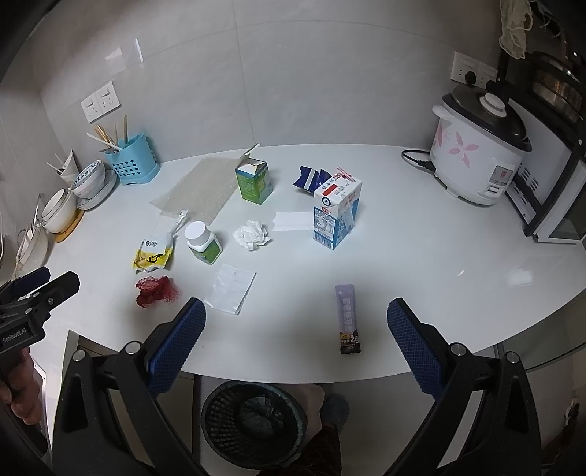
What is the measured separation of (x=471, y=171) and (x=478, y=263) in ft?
0.623

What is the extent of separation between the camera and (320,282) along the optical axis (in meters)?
0.337

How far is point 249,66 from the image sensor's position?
399 millimetres

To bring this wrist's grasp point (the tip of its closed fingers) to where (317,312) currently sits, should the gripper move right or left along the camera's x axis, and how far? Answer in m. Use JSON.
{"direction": "right", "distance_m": 0.026}

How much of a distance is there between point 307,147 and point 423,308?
1.560ft

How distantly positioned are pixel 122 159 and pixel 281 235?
533mm

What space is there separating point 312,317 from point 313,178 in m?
0.271

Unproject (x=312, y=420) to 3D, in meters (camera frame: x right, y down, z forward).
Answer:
(0.051, 0.683, 0.642)

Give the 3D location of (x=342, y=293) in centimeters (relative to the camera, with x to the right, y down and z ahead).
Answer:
(6.4, 8.2, 32.2)

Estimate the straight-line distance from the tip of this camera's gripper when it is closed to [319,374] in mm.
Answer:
190

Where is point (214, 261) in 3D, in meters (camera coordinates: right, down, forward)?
(-0.145, 0.039, 0.365)

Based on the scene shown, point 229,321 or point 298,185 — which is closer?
point 229,321

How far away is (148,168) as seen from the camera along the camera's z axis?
1.740ft

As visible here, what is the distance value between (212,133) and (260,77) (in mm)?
206

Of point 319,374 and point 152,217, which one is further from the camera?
point 152,217

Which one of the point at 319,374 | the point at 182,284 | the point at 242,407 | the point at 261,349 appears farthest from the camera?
the point at 242,407

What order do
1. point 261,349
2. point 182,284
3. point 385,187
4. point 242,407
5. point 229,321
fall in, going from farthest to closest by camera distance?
point 242,407, point 385,187, point 182,284, point 229,321, point 261,349

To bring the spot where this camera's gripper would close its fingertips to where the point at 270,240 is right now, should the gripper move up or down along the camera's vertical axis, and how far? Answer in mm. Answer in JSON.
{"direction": "up", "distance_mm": 32}

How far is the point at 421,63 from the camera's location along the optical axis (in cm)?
35.8

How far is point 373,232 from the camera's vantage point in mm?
389

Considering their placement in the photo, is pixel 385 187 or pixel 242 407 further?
pixel 242 407

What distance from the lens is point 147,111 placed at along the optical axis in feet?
1.469

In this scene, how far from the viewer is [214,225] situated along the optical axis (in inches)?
16.50

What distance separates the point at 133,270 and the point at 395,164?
64.7cm

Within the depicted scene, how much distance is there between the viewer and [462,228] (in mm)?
382

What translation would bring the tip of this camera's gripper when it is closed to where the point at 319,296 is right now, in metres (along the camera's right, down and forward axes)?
(0.030, 0.049, 0.194)

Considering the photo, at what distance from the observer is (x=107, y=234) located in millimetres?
429
